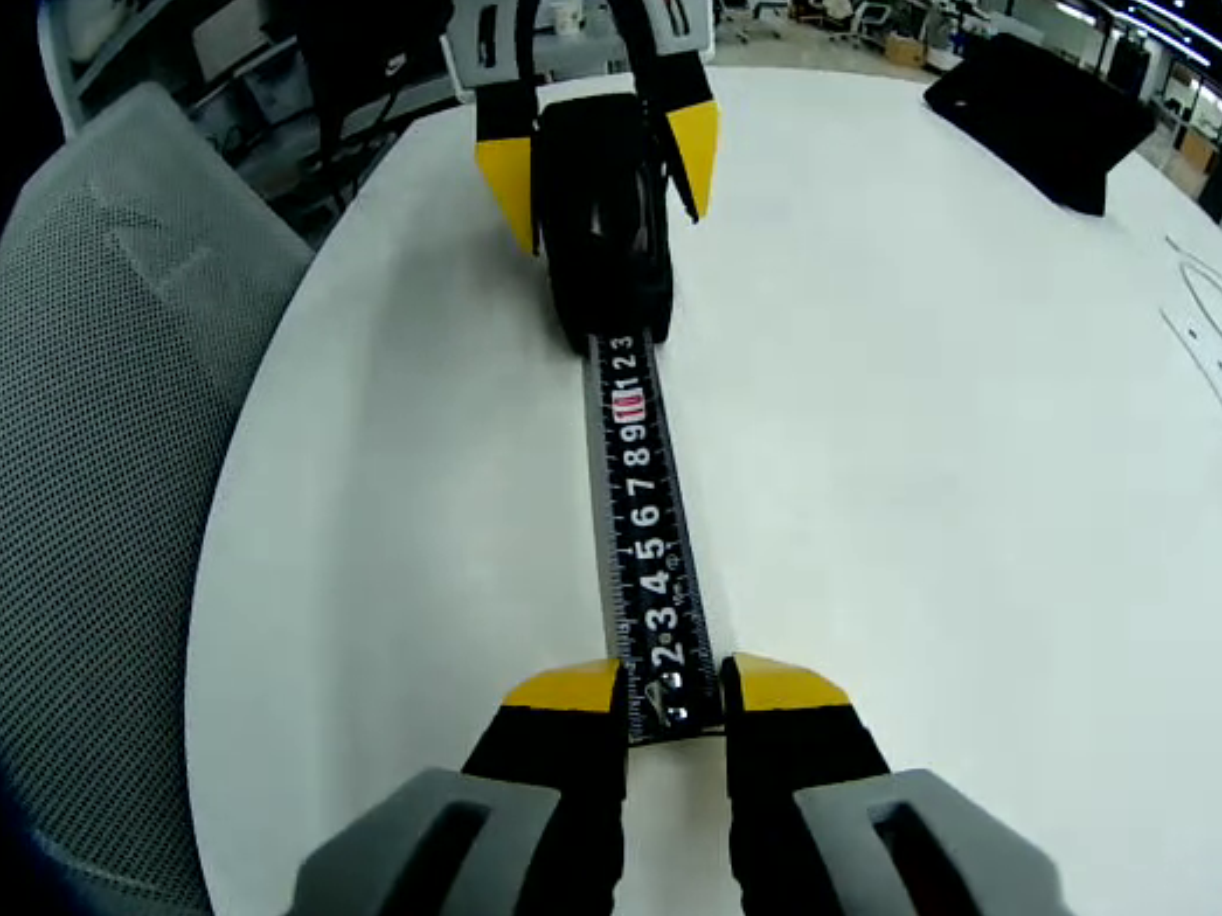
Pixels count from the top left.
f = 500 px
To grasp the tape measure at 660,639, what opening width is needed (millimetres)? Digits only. 24
